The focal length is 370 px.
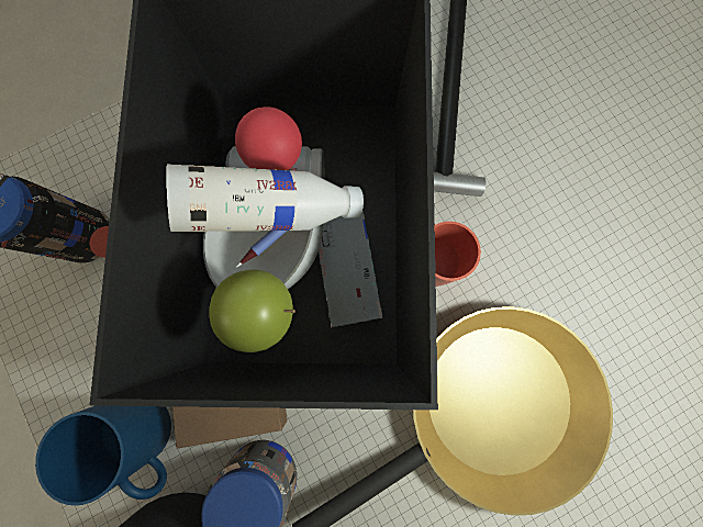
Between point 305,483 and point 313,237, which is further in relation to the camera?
point 305,483

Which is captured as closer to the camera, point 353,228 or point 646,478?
point 353,228

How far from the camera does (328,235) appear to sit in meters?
0.441

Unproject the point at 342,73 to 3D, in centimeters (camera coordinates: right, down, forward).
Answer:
(-1.2, -24.3, 46.9)

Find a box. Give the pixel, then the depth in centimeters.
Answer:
[348,271], 43.5 centimeters

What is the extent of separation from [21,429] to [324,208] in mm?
1482

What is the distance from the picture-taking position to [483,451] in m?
0.473

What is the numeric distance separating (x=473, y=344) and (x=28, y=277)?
0.618 meters

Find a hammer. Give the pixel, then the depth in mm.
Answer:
(450, 112), 515 mm

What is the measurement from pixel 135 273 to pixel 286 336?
21.9 centimetres

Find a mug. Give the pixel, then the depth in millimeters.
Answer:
[95,452], 455 millimeters

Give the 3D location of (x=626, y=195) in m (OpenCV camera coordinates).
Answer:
(0.393, -0.096, 0.525)

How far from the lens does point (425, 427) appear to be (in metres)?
0.456

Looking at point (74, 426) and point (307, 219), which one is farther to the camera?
point (74, 426)

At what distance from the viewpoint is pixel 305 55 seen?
1.436 ft

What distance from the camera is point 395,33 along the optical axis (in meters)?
0.402

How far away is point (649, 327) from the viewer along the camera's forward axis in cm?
49.9

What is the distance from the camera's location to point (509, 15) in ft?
1.853

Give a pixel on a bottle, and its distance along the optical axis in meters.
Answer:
(254, 199), 0.293 meters

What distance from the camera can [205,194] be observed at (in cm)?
27.9

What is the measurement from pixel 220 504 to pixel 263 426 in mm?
86
